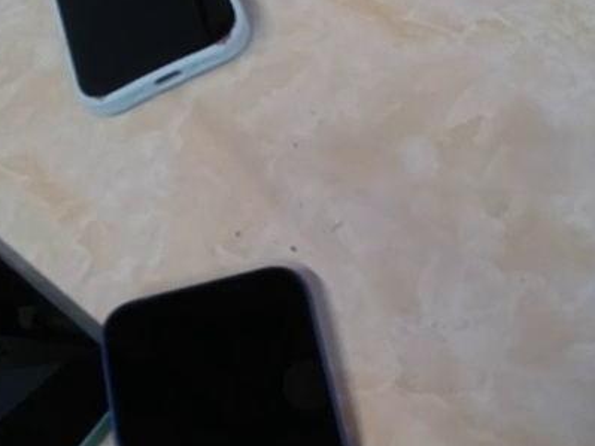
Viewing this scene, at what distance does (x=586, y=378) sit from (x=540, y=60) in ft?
0.382

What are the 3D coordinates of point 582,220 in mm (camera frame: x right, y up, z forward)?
(93, 1, 241)

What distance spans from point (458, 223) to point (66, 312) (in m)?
0.140

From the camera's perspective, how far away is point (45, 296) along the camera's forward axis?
0.875 ft

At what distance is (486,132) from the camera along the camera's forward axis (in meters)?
0.261

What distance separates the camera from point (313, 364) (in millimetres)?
234

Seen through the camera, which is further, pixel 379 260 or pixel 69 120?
pixel 69 120

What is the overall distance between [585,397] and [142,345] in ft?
0.463

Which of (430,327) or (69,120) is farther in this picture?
(69,120)

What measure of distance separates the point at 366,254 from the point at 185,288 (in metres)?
0.061

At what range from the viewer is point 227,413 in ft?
0.762

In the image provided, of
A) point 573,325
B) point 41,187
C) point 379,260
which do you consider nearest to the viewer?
point 573,325

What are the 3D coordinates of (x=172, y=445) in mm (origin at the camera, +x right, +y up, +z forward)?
(-39, -69, 231)

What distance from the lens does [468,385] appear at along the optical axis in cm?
22.8

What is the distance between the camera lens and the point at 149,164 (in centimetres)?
28.8

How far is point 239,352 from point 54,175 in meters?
0.114

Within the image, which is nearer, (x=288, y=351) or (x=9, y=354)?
(x=288, y=351)

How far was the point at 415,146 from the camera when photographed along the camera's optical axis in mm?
265

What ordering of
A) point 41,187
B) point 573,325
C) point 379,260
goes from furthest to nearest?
point 41,187, point 379,260, point 573,325

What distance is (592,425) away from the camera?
215 millimetres

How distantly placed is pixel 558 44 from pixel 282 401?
0.162 meters

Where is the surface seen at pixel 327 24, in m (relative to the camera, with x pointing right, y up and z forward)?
(0.012, 0.078, 0.295)

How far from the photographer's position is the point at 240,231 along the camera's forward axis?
26.7cm
